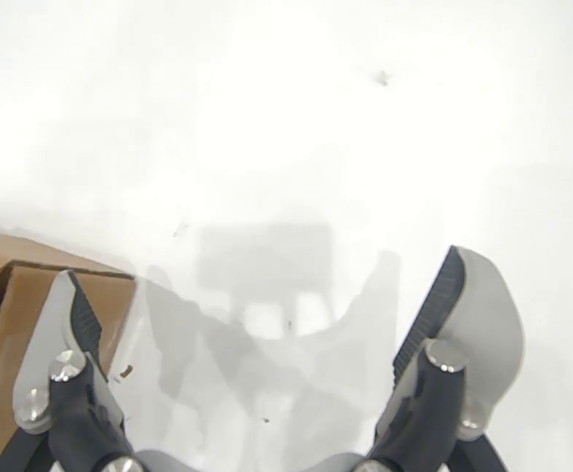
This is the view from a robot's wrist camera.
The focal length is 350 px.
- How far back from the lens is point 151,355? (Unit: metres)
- 0.173 m
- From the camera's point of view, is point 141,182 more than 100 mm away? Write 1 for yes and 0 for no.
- 1
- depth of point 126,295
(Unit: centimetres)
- 16.9 cm
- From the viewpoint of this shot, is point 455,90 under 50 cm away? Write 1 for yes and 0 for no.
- 1
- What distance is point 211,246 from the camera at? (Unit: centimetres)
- 18.2 cm
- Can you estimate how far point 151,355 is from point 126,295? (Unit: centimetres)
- 3.4 cm
